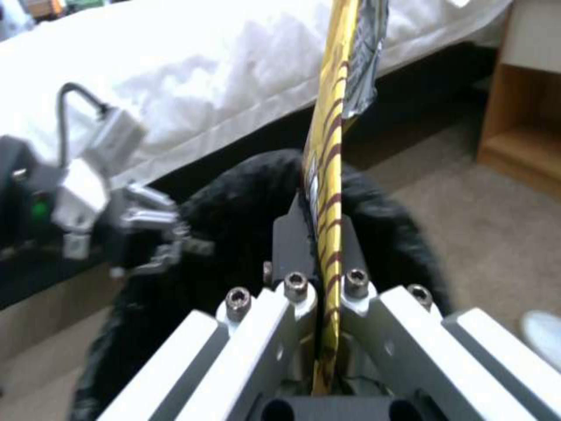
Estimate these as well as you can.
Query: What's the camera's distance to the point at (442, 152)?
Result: About 1142 mm from the camera.
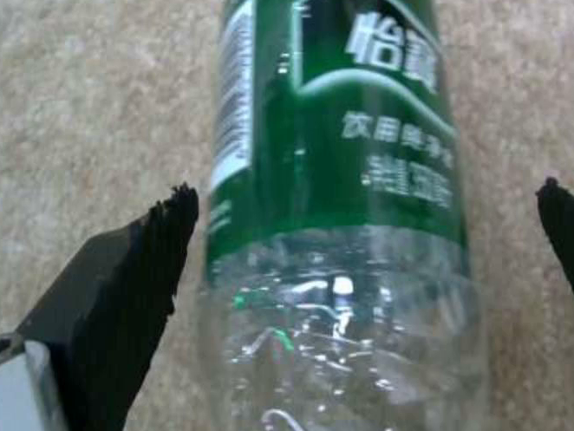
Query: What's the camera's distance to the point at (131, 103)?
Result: About 159 mm from the camera.
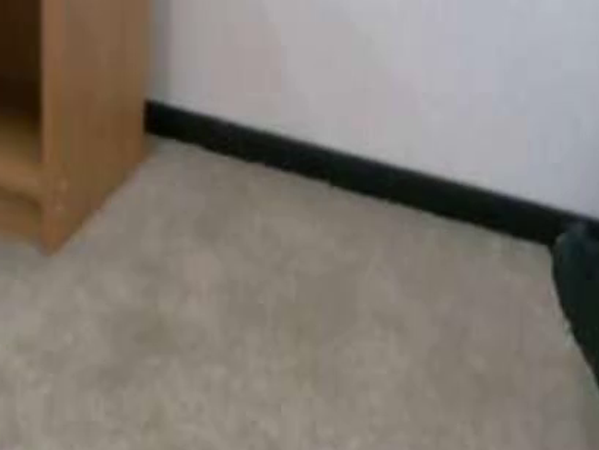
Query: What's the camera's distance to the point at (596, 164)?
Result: About 1125 mm from the camera.
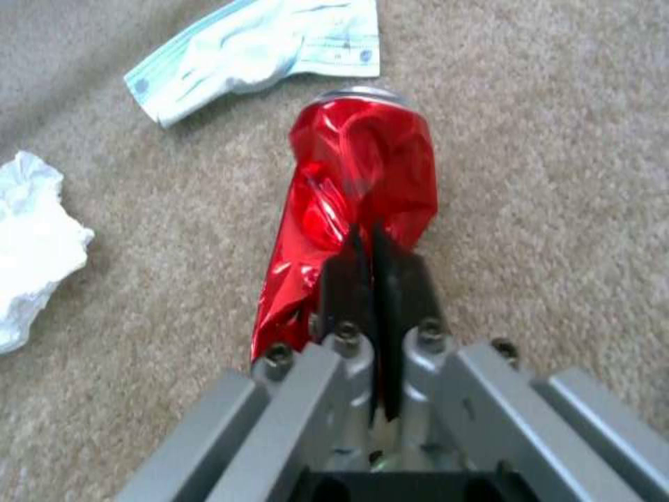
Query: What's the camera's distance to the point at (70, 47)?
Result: About 266 mm from the camera.
